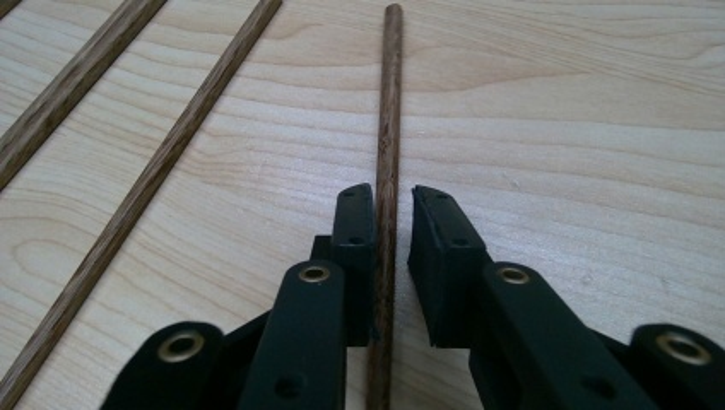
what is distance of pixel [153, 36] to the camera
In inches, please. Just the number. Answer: 6.7
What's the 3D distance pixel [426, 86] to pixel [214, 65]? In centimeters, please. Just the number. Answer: 8.9
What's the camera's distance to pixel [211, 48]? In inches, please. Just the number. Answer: 6.4
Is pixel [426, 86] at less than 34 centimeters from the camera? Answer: yes
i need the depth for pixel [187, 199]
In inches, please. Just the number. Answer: 5.1
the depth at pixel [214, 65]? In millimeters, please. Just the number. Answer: 156
